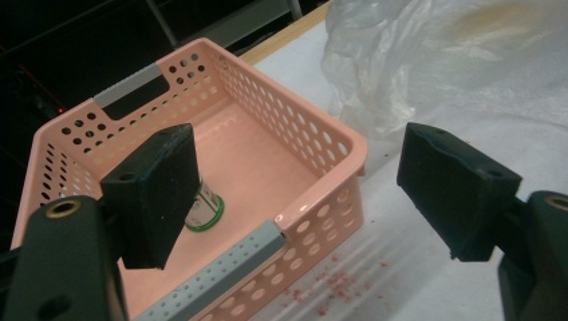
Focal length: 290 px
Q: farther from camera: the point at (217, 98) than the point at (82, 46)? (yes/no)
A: No
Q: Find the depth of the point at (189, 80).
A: 35.8 centimeters
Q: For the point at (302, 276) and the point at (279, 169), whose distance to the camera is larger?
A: The point at (279, 169)
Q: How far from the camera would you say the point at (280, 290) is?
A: 19.5 centimeters
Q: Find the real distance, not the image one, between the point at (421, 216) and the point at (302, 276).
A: 9.4 centimeters
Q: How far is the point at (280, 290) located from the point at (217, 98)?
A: 26.9 centimeters
